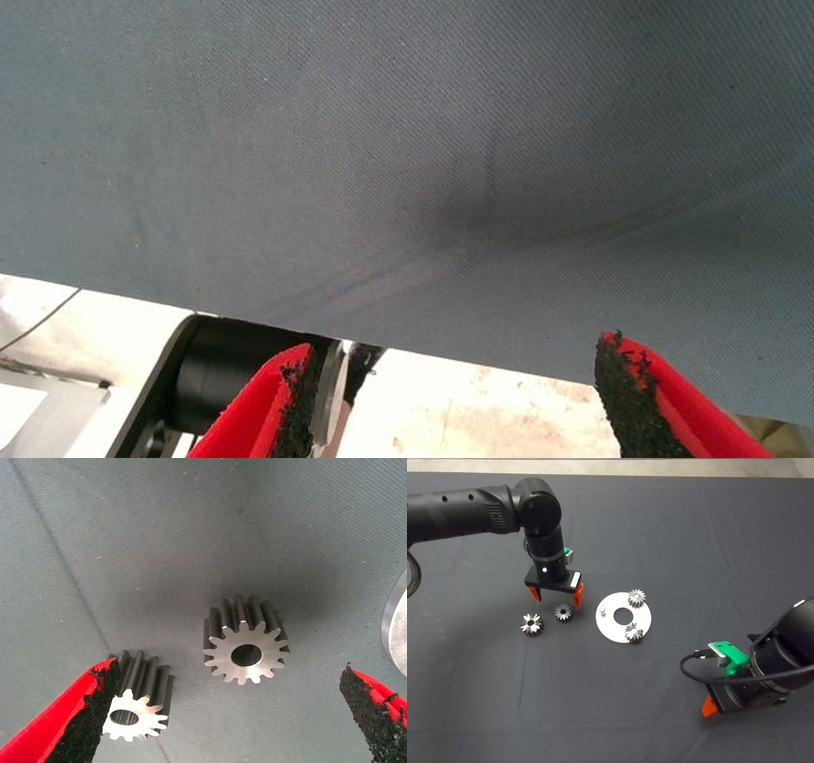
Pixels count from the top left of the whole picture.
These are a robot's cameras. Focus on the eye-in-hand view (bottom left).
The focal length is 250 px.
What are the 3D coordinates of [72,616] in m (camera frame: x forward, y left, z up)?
(0.137, 0.075, -0.001)

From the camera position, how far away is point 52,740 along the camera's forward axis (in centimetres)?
6.1

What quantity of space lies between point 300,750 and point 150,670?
17.1 centimetres

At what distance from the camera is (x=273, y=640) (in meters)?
0.117

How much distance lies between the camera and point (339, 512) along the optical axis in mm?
112

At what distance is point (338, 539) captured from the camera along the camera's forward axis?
0.119 m

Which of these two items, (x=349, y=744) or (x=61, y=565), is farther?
(x=349, y=744)

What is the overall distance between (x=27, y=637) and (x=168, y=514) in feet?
0.366

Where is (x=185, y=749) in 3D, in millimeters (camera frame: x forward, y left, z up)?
(222, 20, -122)

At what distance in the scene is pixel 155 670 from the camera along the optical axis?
0.152 meters

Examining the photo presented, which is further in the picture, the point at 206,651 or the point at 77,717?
the point at 206,651

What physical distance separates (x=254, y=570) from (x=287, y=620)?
0.127 feet

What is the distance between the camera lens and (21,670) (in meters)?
0.159

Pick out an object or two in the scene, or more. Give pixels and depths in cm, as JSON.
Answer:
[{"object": "smaller gear", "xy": [246, 646], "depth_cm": 12.8}, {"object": "larger gear", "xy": [141, 703], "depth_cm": 13.6}]

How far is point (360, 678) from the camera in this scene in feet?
0.282

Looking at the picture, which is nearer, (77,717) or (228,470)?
(77,717)

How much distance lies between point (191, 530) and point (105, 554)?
0.042 metres

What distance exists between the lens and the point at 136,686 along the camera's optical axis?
0.138m
